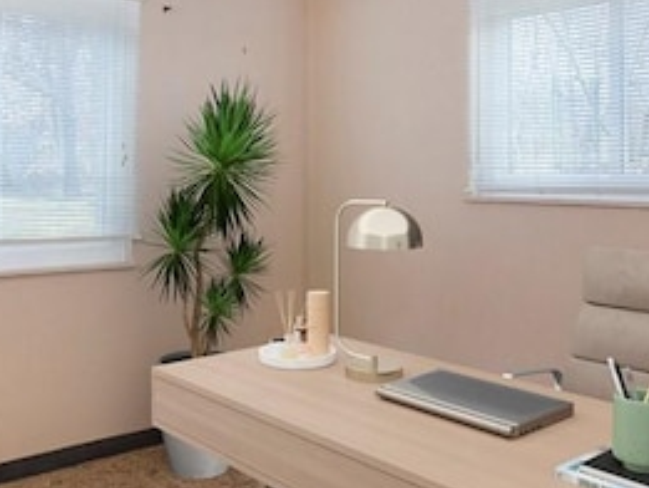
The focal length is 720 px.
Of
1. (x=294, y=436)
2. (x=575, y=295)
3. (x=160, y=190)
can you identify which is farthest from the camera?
(x=160, y=190)

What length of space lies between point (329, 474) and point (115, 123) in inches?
95.6

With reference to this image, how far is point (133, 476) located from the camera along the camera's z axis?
337cm

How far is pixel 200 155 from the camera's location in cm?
354

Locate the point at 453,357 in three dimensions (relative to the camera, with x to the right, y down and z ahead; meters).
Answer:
(0.63, 0.55, 3.59)

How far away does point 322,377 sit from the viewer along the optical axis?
2.00 metres

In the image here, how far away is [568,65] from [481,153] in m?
0.55

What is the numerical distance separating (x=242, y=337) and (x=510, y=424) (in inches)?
104

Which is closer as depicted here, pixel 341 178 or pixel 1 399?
pixel 1 399

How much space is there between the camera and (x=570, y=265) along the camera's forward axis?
121 inches

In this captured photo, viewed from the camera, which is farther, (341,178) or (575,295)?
(341,178)

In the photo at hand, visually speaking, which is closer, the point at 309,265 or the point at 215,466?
the point at 215,466

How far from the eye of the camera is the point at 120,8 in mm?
3436

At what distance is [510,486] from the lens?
4.32 feet

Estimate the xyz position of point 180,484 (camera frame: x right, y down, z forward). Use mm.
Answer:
(-658, 1082, 3319)

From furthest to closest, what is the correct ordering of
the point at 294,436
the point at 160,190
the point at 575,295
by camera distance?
the point at 160,190, the point at 575,295, the point at 294,436

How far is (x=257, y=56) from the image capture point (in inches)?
158

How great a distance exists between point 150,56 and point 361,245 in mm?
2194

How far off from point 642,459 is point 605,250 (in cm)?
113

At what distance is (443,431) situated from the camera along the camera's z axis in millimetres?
1593

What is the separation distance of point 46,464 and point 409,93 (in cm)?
251

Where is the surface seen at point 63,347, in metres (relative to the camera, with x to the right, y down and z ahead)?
(-1.24, 0.48, 3.40)

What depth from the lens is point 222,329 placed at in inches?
140
